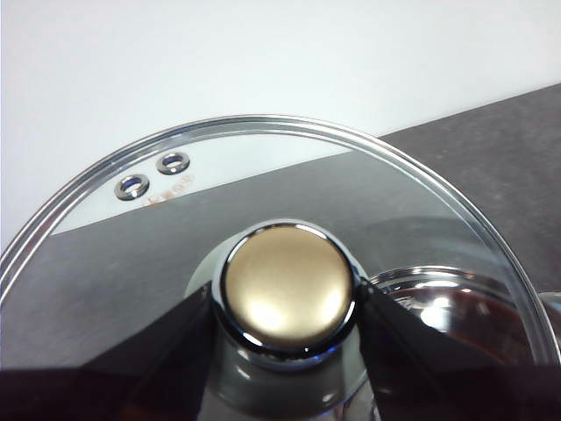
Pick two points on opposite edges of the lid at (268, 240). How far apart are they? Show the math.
Real span: about 20.6 cm
Endpoints: (11, 243), (501, 238)
Span in the image = sqrt((501 - 11)^2 + (243 - 238)^2) = 490 px
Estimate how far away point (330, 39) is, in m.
0.726
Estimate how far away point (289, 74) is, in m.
0.741
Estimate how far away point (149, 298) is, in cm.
62.7
